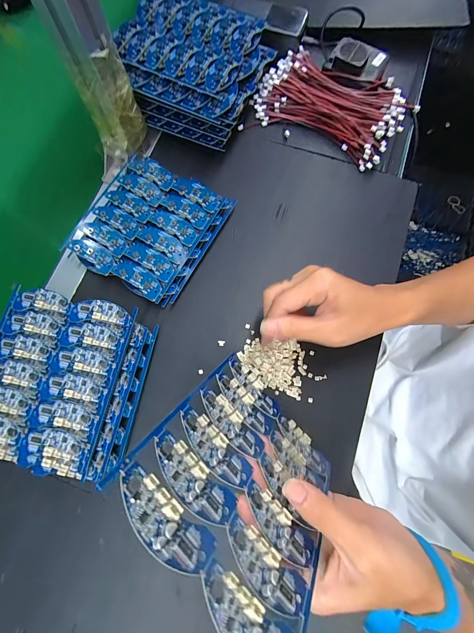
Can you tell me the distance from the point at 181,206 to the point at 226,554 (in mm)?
339

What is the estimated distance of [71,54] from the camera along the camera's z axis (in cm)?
27.6

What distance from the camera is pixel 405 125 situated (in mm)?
392

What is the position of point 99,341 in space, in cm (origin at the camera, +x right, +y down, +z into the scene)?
(-13.9, 2.6, 29.3)

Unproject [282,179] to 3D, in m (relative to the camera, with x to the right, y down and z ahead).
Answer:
(0.064, -0.191, 0.406)

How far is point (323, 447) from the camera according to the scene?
1.017 feet

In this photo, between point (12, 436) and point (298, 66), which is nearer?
point (12, 436)

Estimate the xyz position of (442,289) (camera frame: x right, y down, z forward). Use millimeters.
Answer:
(195, -26, 275)

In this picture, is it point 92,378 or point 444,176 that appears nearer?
point 92,378

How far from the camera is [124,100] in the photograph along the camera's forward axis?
0.33 metres

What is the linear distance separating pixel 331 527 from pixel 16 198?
0.93 metres

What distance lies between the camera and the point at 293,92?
1.342 ft

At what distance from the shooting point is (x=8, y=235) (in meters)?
0.76

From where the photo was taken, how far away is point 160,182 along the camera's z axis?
36.6 cm

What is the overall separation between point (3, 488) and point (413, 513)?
512 millimetres

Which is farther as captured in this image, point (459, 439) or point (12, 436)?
point (459, 439)

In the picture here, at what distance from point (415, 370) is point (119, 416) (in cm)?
39.4

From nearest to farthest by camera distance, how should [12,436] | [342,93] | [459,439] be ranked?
[12,436] < [459,439] < [342,93]

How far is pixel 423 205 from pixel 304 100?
1083mm

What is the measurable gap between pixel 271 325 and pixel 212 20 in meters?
0.39

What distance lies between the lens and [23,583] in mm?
273

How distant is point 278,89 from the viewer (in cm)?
41.2

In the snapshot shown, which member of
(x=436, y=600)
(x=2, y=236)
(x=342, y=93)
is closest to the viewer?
(x=436, y=600)
